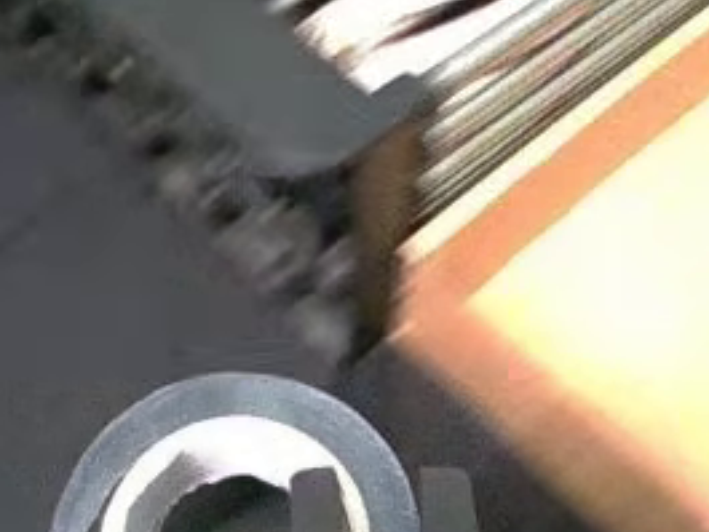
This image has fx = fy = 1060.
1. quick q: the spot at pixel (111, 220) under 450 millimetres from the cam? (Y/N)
Y.
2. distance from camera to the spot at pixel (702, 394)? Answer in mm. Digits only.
266
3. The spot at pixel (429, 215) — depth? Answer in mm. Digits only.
250
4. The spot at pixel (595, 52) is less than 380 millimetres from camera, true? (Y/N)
Y.
